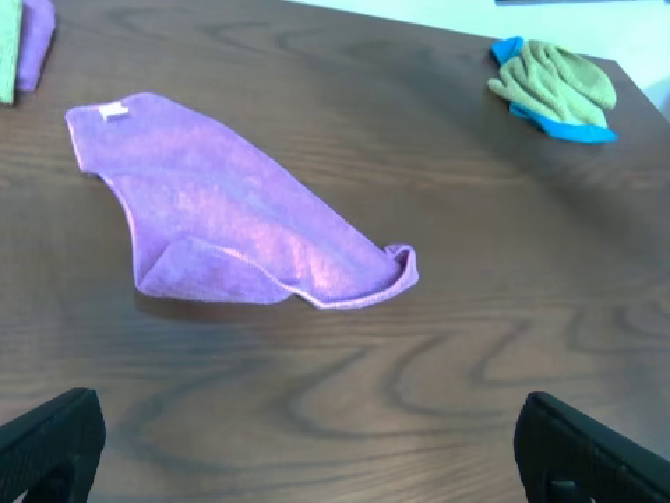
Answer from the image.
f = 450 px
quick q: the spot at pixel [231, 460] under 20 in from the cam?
Yes.

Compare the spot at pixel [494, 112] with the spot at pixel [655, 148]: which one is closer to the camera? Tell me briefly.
The spot at pixel [494, 112], by the look of it.

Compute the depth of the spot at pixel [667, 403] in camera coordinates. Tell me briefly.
The spot at pixel [667, 403] sits about 19.7 in away.

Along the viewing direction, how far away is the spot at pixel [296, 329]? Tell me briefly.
I'd estimate 15.1 in.

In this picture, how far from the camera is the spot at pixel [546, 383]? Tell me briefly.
I'd say 17.9 in.

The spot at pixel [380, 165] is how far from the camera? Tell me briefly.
Its depth is about 21.1 in.

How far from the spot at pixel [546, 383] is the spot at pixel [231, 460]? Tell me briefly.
12.3 in

